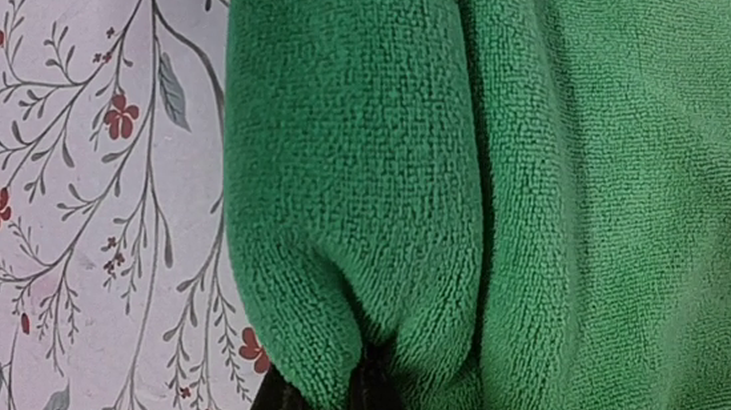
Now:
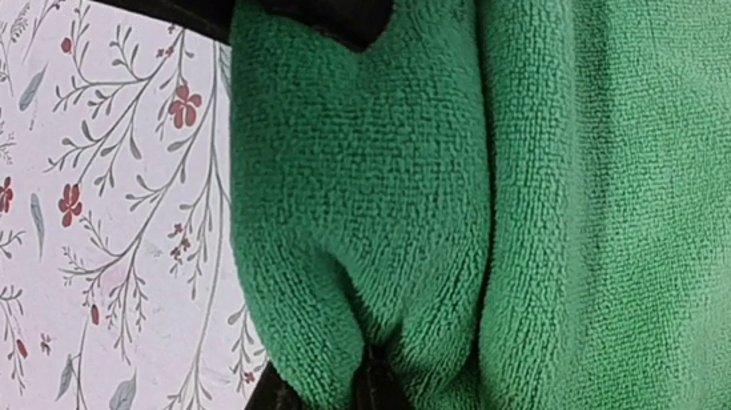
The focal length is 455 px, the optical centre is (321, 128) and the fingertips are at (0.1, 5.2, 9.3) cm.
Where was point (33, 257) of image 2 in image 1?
out of view
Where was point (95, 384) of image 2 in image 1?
[27, 393]
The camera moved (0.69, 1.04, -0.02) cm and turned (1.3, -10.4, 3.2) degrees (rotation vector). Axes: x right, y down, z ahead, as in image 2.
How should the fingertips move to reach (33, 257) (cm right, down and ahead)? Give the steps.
Same point in image 1: out of view, so can't triangulate
Depth ≈ 17.8 cm
Right of the camera ≈ -13.5 cm
Down from the camera ≈ 6.0 cm
Offset = (right, down, depth) − fingertips = (-13.5, 6.0, 17.8) − (0.1, 5.2, 9.3) = (-13.6, 0.8, 8.5) cm
If I closed now, would that point be between the fingertips? no
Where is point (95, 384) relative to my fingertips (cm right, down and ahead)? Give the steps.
Same point in image 1: (27, 393)
Lens distortion: too large to triangulate
Depth ≈ 15.1 cm
Right of the camera ≈ -9.3 cm
Down from the camera ≈ 10.5 cm
Offset = (right, down, depth) − fingertips = (-9.3, 10.5, 15.1) − (0.1, 5.2, 9.3) = (-9.4, 5.3, 5.8) cm
If I closed now, would that point be between the fingertips? no
